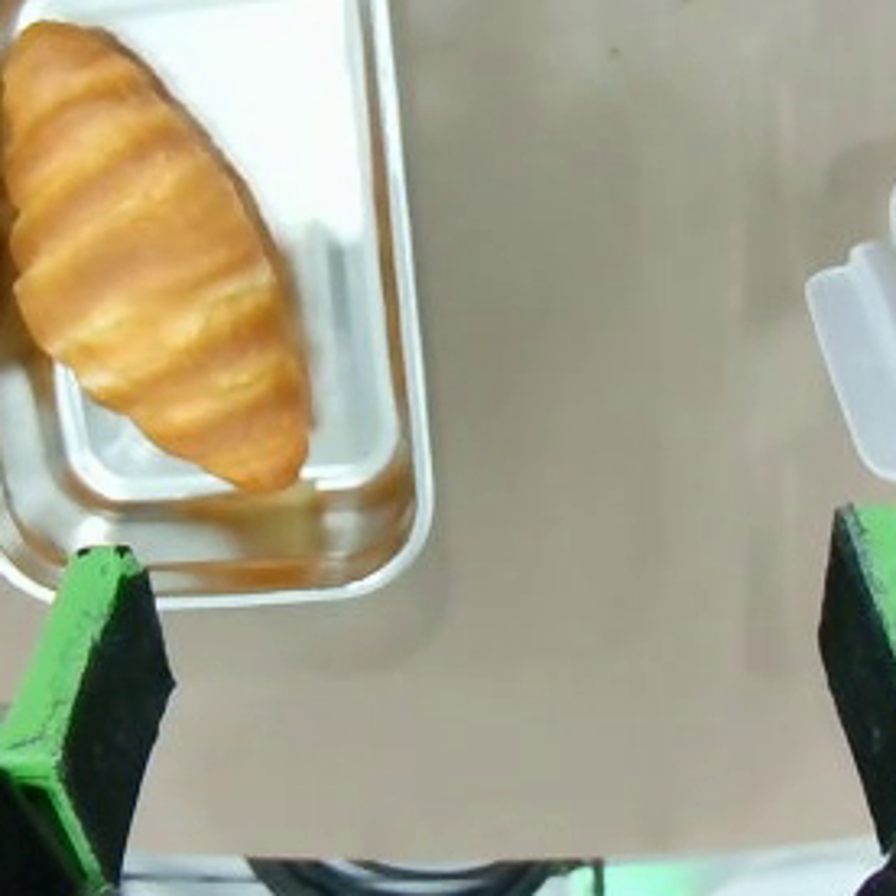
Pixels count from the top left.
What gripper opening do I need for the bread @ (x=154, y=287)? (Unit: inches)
Approximately 2.7 in
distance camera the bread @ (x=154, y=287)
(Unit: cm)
Approximately 29.5 cm
